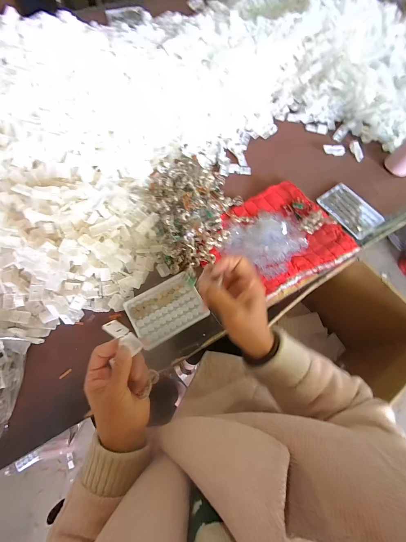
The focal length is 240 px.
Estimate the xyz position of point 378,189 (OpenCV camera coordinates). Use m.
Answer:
(0.458, -0.212, 0.625)

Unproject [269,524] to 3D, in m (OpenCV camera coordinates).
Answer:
(0.046, 0.174, 0.164)

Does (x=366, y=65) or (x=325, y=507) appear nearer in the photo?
(x=325, y=507)

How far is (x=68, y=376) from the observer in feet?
1.359

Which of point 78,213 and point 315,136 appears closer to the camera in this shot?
point 78,213

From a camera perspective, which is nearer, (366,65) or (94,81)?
(94,81)

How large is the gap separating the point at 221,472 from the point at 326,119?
0.832 meters

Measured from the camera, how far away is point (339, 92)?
2.134 feet

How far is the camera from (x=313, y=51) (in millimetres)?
662

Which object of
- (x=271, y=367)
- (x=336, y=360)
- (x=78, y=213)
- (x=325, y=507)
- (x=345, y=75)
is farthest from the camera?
(x=336, y=360)

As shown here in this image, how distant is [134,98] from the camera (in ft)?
1.795

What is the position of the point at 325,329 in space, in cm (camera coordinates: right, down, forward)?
(53.8, 25.7, 104.9)

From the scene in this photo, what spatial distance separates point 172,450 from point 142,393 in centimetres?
7.6

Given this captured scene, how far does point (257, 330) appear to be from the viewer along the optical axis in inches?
11.70

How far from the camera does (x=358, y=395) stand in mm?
333

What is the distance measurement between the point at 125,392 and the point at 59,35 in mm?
667

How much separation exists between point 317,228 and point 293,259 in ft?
0.321

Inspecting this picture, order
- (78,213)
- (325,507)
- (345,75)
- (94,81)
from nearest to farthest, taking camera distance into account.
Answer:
(325,507), (78,213), (94,81), (345,75)

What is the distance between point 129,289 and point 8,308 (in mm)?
197

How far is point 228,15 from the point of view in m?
0.609

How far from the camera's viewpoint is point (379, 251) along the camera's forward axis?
1447 millimetres

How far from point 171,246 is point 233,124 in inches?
16.10

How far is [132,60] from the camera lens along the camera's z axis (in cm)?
55.2
